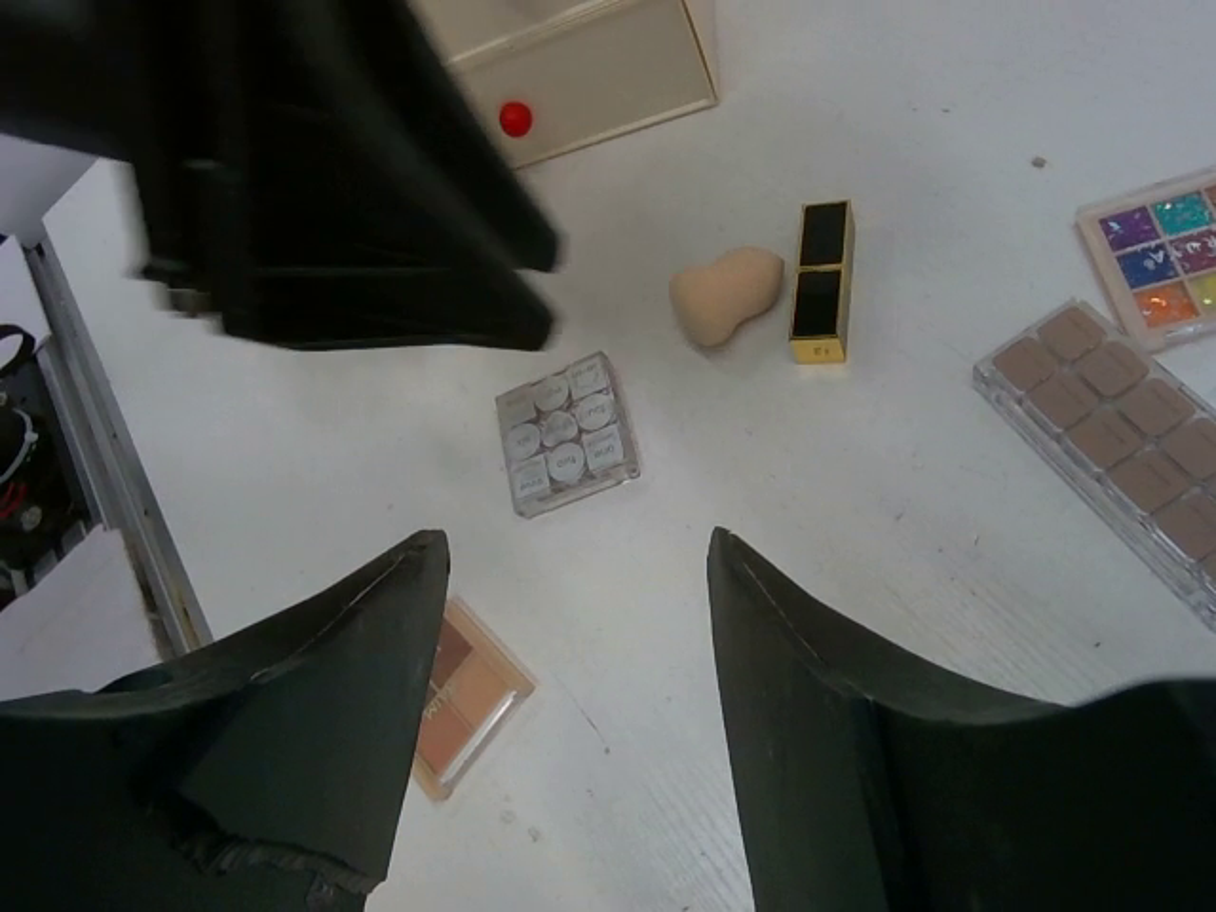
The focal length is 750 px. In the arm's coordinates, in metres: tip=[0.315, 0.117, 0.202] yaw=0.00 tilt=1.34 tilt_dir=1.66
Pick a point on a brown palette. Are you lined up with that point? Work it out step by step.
Brown palette: pixel (1108, 417)
Where the gripper would land, going straight down: (758, 684)
Gap right in the image ≈ 0.144 m
Gap up in the image ≈ 0.089 m
Image right, in the arm's axes = (cos(yaw), sin(yaw)) = (cos(0.00), sin(0.00)) = (1.000, 0.000)
Image up, in the arm's axes = (-sin(yaw), cos(yaw)) = (0.000, 1.000)
Move = gap right × image right + gap up × image up = 0.144 × (1.000, 0.000) + 0.089 × (0.000, 1.000) = (0.144, 0.089) m
New position = tip + move = (0.315, 0.117) + (0.144, 0.089) = (0.459, 0.206) m
Distance to move = √(0.144² + 0.089²) = 0.169 m
Lined up (within 0.02 m)? 0.169 ≥ 0.02, so no
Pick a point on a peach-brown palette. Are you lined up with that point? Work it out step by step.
Peach-brown palette: pixel (479, 684)
Where the gripper would land, going straight down: (758, 684)
Gap right in the image ≈ -0.129 m
Gap up in the image ≈ 0.006 m
Image right, in the arm's axes = (cos(yaw), sin(yaw)) = (cos(0.00), sin(0.00)) = (1.000, 0.000)
Image up, in the arm's axes = (-sin(yaw), cos(yaw)) = (0.000, 1.000)
Move = gap right × image right + gap up × image up = -0.129 × (1.000, 0.000) + 0.006 × (0.000, 1.000) = (-0.129, 0.006) m
New position = tip + move = (0.315, 0.117) + (-0.129, 0.006) = (0.186, 0.123) m
Distance to move = √((-0.129)² + 0.006²) = 0.129 m
Lined up (within 0.02 m)? 0.129 ≥ 0.02, so no
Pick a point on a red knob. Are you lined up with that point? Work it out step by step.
Red knob: pixel (513, 114)
Where the gripper would land, going straight down: (758, 684)
Gap right in the image ≈ -0.106 m
Gap up in the image ≈ 0.317 m
Image right, in the arm's axes = (cos(yaw), sin(yaw)) = (cos(0.00), sin(0.00)) = (1.000, 0.000)
Image up, in the arm's axes = (-sin(yaw), cos(yaw)) = (0.000, 1.000)
Move = gap right × image right + gap up × image up = -0.106 × (1.000, 0.000) + 0.317 × (0.000, 1.000) = (-0.106, 0.317) m
New position = tip + move = (0.315, 0.117) + (-0.106, 0.317) = (0.209, 0.434) m
Distance to move = √((-0.106)² + 0.317²) = 0.334 m
Lined up (within 0.02 m)? 0.334 ≥ 0.02, so no
